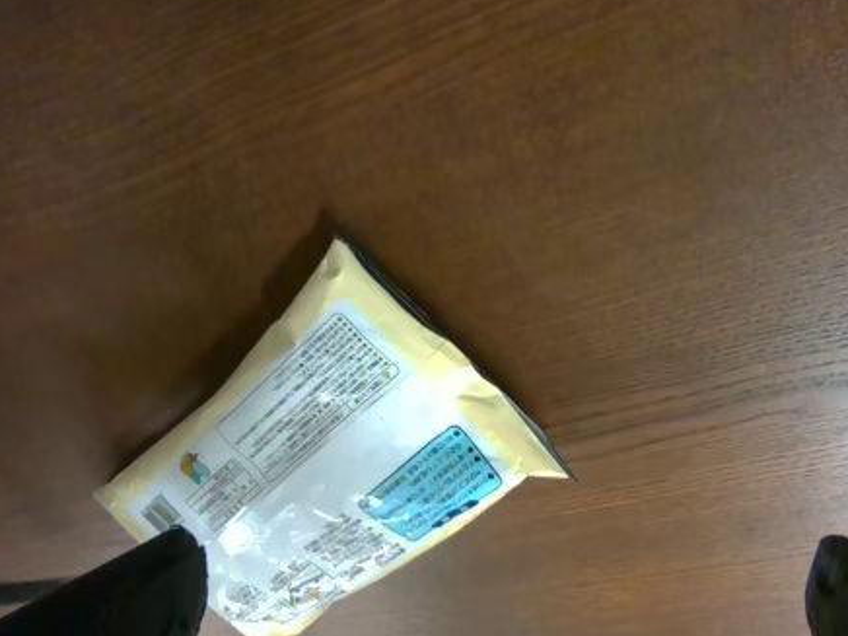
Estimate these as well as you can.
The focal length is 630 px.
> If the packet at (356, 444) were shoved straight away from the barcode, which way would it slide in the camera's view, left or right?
right
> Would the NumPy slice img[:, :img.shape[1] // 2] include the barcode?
yes
